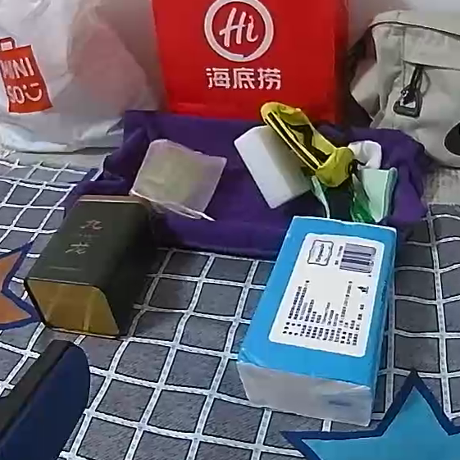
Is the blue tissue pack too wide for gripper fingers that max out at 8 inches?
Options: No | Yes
No
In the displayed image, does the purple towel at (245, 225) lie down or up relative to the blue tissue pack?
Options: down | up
up
